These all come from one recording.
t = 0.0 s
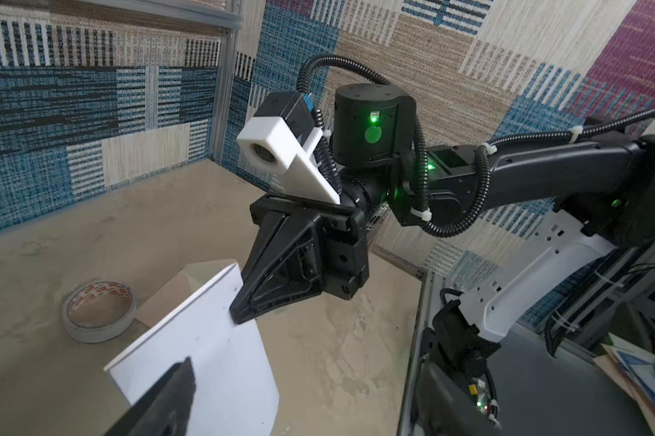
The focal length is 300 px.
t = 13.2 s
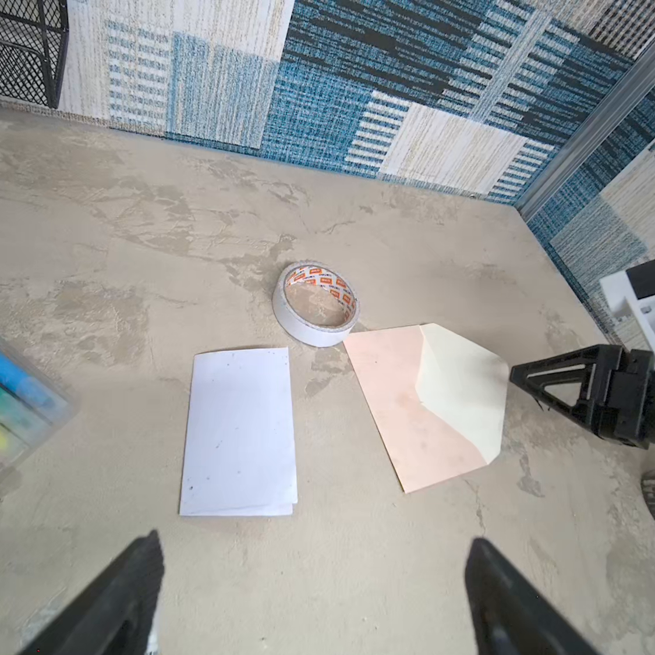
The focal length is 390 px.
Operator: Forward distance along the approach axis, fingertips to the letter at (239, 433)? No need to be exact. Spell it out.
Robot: one hundred eighty-three millimetres
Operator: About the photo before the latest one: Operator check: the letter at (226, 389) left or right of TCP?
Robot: left
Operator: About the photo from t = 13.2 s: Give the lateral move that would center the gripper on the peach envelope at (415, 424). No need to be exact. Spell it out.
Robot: right one hundred eight millimetres
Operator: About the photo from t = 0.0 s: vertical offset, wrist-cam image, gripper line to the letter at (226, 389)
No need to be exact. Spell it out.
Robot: down one hundred five millimetres
